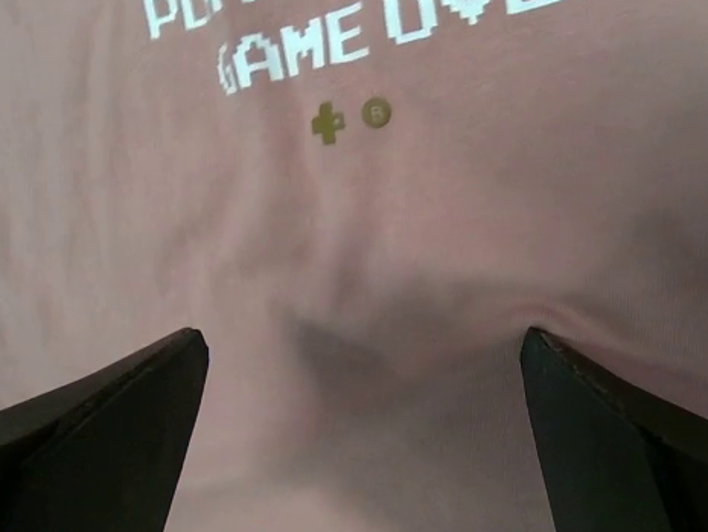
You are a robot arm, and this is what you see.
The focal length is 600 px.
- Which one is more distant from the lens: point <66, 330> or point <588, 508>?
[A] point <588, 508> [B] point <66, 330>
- [B] point <66, 330>
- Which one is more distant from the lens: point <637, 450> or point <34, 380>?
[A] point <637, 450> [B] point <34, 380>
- [B] point <34, 380>
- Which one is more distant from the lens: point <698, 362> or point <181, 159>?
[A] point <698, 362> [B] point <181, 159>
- [B] point <181, 159>
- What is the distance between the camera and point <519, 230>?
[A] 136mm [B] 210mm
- [A] 136mm
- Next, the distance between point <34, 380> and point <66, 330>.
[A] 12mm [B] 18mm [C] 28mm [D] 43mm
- [D] 43mm
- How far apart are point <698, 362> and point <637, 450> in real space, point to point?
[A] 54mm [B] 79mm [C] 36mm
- [A] 54mm
